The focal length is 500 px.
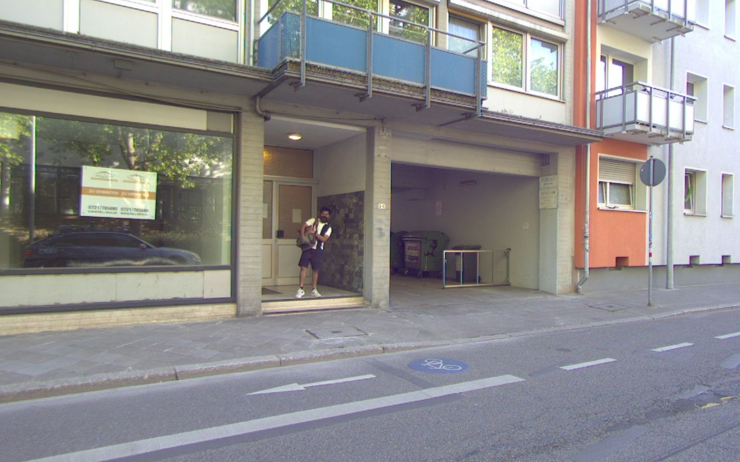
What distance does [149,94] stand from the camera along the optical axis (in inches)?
296

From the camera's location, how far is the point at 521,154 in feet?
40.8

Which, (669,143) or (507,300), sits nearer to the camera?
(507,300)

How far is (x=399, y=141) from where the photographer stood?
10.5 meters

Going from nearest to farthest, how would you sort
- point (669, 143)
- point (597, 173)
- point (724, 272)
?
1. point (597, 173)
2. point (669, 143)
3. point (724, 272)

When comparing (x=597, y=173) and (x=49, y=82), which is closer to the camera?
(x=49, y=82)

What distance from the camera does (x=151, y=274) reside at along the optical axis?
7.63 m

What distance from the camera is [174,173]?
1312cm

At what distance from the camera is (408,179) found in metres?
16.2

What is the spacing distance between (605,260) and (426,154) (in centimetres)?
586

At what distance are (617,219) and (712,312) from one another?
3.55m

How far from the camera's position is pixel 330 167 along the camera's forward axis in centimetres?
1089

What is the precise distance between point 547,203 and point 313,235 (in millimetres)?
6336

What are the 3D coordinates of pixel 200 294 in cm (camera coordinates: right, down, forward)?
(-274, 99, 799)

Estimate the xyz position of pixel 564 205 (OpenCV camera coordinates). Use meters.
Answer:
(4.85, -0.60, 12.41)

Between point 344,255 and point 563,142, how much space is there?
6.24 m

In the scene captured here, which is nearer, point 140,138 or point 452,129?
point 140,138

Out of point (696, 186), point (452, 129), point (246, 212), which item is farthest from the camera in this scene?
point (696, 186)

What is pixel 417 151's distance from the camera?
35.2ft

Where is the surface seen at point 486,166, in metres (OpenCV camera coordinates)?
(2.77, -1.47, 11.80)

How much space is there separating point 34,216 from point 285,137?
514 inches

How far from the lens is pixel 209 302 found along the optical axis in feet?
26.5

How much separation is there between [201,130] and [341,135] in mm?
3359
